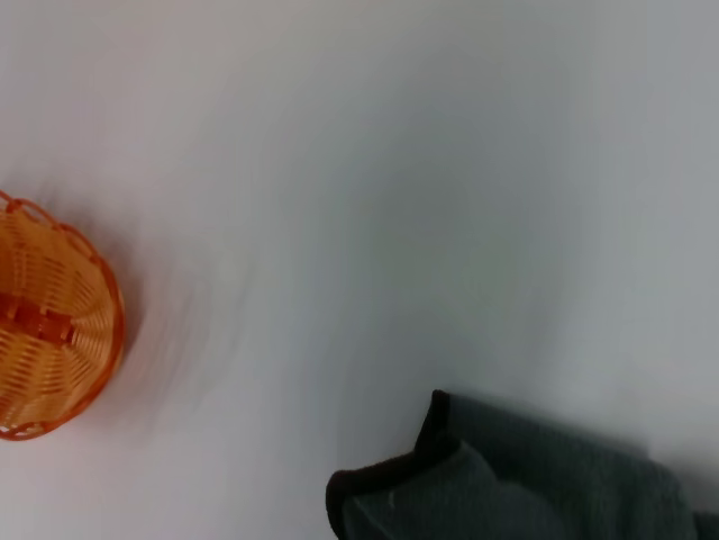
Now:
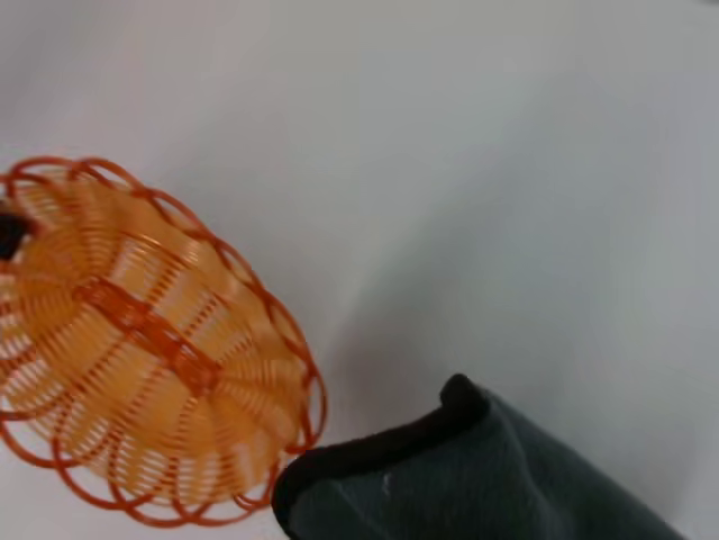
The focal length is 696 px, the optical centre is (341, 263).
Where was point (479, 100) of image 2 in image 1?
out of view
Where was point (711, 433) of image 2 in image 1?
[645, 315]
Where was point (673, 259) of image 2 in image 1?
[583, 137]
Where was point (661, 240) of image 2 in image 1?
[567, 119]
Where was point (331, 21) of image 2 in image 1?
out of view
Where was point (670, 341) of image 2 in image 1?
[590, 226]
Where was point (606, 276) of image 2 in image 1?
[514, 169]
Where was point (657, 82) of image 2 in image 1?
out of view
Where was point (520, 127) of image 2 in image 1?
[400, 20]
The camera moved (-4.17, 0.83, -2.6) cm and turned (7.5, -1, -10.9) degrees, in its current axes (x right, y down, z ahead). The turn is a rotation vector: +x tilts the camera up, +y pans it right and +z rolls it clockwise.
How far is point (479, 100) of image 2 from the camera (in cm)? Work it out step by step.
Same point in image 1: out of view, so can't triangulate
Depth by eye ≈ 36.3 cm
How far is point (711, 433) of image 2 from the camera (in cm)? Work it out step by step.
Same point in image 1: (645, 315)
Lens distortion: small
Corrected for the turn = (645, 315) rotated by (-7.5, 1, 10.9) degrees = (642, 468)
Shift in x = 642 − 711 = -69 px
Pixels from centre = 642 − 341 = 301 px
Depth = (focal length × move right − pixels from centre × move ahead) ÷ shift = (696 × (-4.17) − 301 × (-2.6)) ÷ (-69) = (-2902.32 − (-782.6)) ÷ (-69) = -2119.72 ÷ (-69) = 30.7 cm
